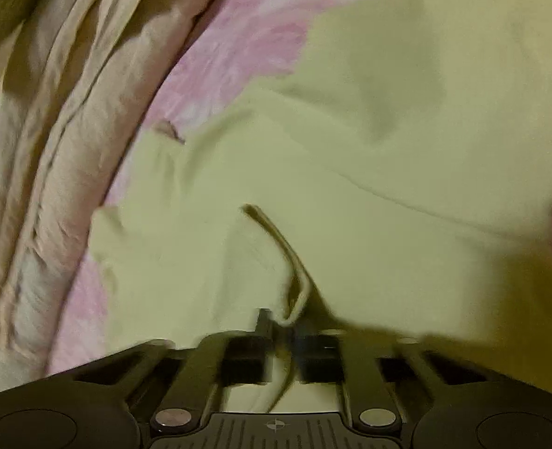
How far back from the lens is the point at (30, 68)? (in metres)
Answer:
The point at (30, 68) sits about 0.280 m away.
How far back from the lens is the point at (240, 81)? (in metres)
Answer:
The point at (240, 81) sits about 0.250 m away.
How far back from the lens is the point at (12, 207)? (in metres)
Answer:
The point at (12, 207) sits about 0.361 m away.
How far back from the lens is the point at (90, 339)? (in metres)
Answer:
The point at (90, 339) sits about 0.400 m away.
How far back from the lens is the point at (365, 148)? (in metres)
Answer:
The point at (365, 148) sits about 0.154 m away.
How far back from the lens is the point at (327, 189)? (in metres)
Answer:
The point at (327, 189) sits about 0.168 m away.
